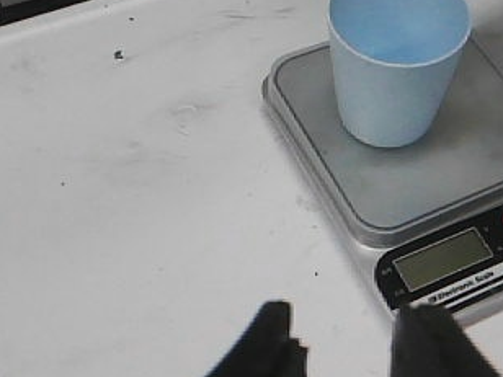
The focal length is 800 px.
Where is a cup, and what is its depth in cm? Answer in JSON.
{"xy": [399, 20], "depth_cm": 45.5}
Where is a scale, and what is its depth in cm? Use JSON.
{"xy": [471, 219], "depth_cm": 45.4}
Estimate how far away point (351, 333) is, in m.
0.432
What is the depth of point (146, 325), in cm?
42.9
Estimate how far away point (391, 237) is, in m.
0.436
